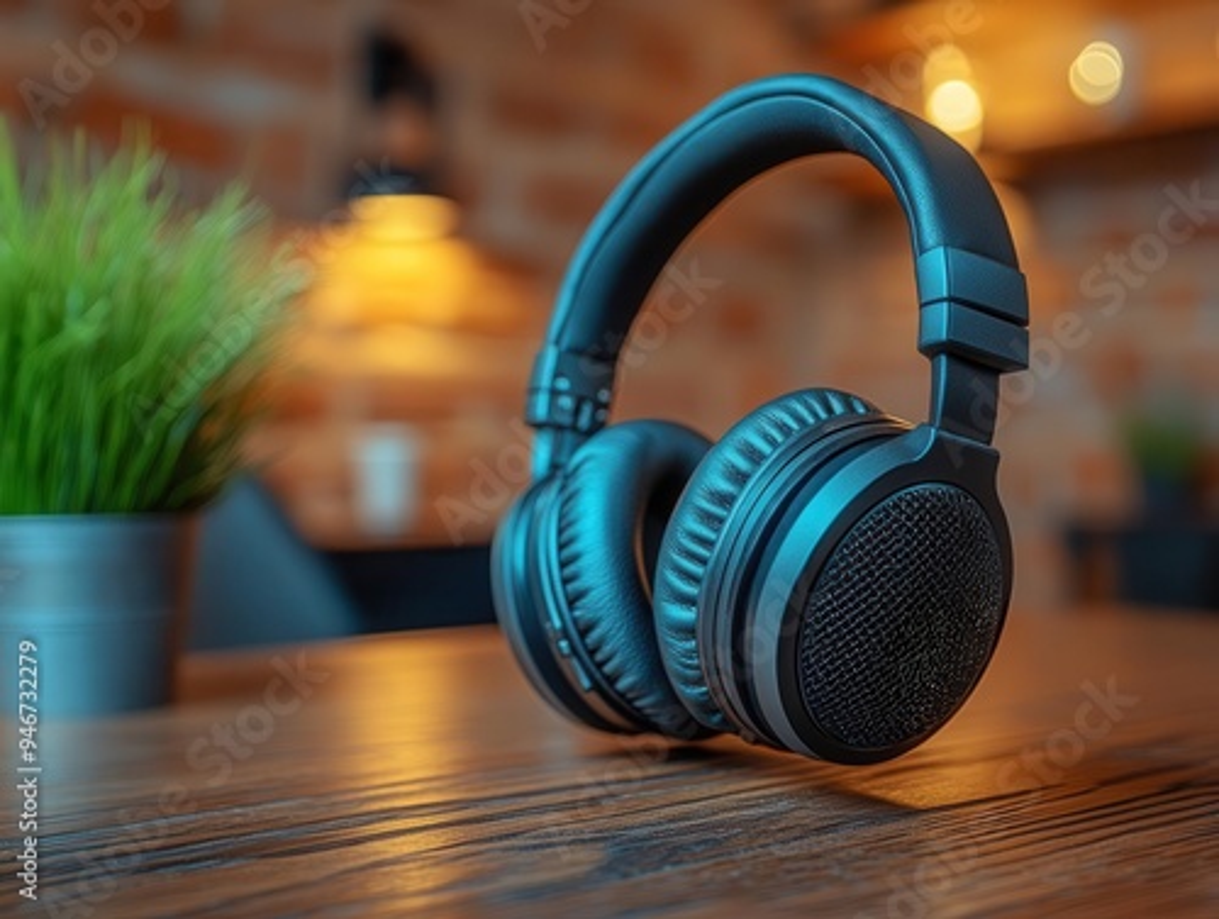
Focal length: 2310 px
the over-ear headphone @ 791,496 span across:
17.6 cm
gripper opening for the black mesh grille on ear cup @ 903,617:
4.9 cm
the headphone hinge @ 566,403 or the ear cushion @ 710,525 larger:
the ear cushion
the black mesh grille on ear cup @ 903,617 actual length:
7.2 cm
